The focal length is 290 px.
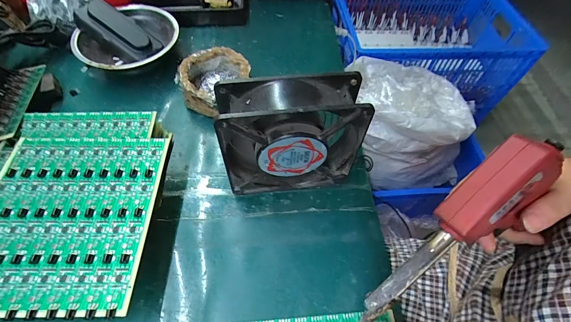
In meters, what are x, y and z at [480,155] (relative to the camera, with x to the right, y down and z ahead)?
(0.696, -0.020, 1.046)

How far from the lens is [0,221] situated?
9.33 inches

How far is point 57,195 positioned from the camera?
0.251 metres

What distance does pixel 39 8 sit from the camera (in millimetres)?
369

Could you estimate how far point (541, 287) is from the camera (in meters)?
0.212

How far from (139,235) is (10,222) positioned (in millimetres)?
106

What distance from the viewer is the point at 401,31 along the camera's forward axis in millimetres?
1442

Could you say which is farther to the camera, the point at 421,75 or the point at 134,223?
the point at 421,75

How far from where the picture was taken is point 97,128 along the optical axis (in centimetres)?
29.6

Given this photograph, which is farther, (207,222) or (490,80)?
(490,80)

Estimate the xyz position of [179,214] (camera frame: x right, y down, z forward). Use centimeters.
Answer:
(-10.4, 5.3, 29.0)

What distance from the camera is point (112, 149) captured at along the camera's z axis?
0.910ft

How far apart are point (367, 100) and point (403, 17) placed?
1.004 m

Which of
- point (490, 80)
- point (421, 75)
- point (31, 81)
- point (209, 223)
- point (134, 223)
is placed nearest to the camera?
point (134, 223)

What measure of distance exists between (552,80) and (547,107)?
0.490 ft

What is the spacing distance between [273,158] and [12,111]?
11.10 inches

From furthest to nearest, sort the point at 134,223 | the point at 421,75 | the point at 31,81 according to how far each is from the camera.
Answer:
the point at 421,75 → the point at 31,81 → the point at 134,223

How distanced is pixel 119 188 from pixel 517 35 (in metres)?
1.435

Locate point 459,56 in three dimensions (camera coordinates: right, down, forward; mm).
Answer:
(617, -369, 1039)

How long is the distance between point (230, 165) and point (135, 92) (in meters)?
0.192

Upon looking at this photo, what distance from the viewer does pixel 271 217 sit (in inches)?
11.47

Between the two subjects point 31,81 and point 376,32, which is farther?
point 376,32

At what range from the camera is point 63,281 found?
0.709 feet
